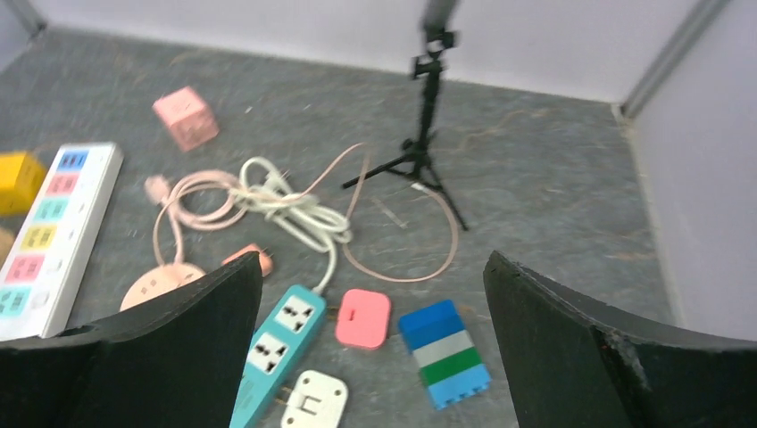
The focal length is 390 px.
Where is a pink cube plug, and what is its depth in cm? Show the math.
Pixel: (182, 111)
Opposite edges: (168, 130), (206, 104)
Apparent size = sqrt((206 - 168)^2 + (130 - 104)^2) = 46 px
Physical size ≈ 6.4 cm
Depth = focal length * physical size / apparent size = 390 * 6.4 / 46 = 54.3 cm
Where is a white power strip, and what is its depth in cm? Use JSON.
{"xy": [48, 258], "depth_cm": 45.8}
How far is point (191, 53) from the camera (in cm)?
72.8
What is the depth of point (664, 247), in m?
0.53
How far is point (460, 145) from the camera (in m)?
0.62
